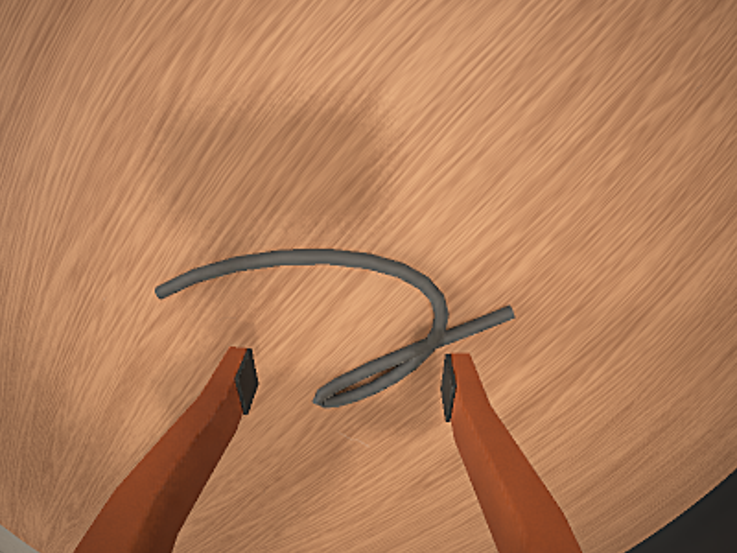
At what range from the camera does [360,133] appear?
0.135 m

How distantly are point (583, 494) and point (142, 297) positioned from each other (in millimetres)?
288

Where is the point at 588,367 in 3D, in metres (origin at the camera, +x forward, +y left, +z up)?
(0.177, -0.107, -0.045)

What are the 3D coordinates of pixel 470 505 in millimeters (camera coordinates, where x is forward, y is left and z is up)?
(222, -63, -143)

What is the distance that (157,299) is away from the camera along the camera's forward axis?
0.162 meters

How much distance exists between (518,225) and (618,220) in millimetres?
46

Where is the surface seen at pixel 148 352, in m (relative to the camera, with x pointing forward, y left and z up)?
(0.174, 0.105, -0.037)

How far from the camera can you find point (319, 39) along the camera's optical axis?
0.121 metres

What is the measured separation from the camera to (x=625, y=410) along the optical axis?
19.1 cm

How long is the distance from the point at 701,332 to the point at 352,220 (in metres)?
0.195

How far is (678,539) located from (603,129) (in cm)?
50.1

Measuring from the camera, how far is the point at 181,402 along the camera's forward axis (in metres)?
0.186

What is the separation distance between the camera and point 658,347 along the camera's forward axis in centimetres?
17.4

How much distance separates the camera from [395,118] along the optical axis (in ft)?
0.434

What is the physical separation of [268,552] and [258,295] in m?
0.218

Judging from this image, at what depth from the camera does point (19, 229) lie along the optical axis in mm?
147

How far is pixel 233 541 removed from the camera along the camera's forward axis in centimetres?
24.6
